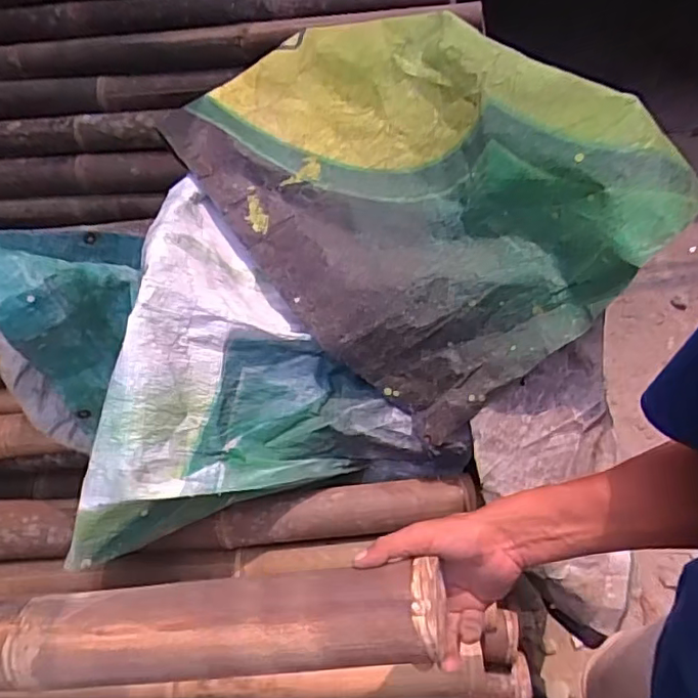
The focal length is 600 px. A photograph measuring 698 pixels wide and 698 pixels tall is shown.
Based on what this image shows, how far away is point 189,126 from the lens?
3.384 feet

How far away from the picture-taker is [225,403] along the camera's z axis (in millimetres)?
846

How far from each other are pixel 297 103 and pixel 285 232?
25.8 cm

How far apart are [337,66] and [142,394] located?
66.6 cm

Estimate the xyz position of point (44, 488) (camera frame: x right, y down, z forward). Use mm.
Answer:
(-580, 266, 1139)

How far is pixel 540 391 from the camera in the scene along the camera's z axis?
829 millimetres

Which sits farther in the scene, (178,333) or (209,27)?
(209,27)

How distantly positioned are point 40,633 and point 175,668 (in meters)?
0.131

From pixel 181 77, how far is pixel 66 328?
786 millimetres

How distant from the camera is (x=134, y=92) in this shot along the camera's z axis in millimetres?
1312

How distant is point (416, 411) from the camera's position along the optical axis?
912mm

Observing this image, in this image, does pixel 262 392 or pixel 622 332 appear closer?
pixel 262 392

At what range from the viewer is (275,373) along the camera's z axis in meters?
0.902

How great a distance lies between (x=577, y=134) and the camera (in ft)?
2.410

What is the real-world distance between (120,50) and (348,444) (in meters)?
0.989

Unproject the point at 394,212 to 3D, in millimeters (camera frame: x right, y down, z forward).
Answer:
(70, -209, 926)

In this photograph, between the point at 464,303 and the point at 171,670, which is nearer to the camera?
the point at 171,670

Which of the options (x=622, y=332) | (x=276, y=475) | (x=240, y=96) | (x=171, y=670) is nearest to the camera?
(x=171, y=670)

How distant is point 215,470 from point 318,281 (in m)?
0.315

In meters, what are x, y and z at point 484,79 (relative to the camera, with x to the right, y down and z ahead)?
(0.192, -0.382, 0.861)

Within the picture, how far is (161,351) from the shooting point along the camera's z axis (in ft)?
2.499

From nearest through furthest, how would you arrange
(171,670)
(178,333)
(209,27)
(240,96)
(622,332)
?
1. (171,670)
2. (178,333)
3. (240,96)
4. (209,27)
5. (622,332)

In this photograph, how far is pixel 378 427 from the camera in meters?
0.916
